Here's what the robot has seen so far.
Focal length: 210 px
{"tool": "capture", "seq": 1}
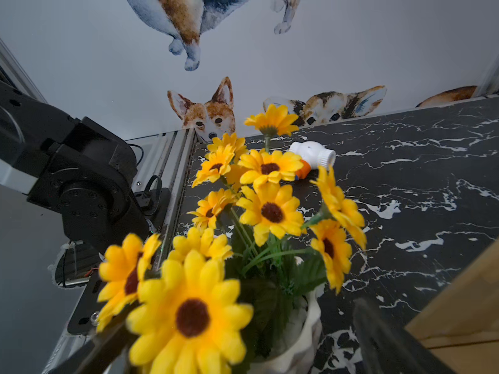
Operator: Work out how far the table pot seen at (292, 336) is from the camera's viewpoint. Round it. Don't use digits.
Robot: thirteen centimetres
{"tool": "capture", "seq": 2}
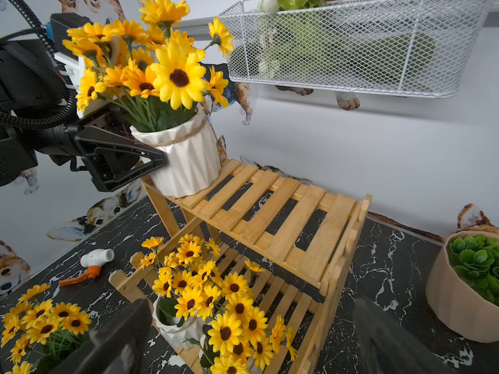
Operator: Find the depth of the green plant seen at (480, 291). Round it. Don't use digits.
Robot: thirty centimetres
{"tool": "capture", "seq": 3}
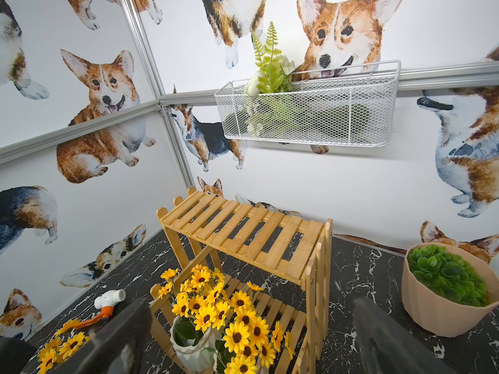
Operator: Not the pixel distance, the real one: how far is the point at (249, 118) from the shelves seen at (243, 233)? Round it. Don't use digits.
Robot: thirty centimetres
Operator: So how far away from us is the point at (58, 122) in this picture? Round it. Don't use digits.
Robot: sixty centimetres
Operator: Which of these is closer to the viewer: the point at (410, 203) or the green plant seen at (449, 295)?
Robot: the green plant seen at (449, 295)
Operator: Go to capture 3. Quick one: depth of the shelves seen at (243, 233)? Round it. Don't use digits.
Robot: thirty-two centimetres
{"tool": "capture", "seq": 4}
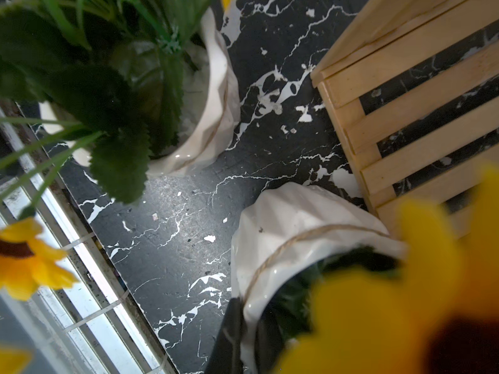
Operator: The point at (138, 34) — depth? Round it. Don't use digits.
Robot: nine centimetres
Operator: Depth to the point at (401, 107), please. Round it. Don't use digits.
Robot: fifteen centimetres
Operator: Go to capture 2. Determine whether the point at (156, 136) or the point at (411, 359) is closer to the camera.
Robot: the point at (411, 359)
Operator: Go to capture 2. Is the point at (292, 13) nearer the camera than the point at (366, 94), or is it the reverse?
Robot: the point at (292, 13)
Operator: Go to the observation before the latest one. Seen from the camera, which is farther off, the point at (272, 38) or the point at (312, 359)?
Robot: the point at (272, 38)
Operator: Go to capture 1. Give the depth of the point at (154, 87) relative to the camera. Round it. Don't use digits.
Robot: forty-six centimetres
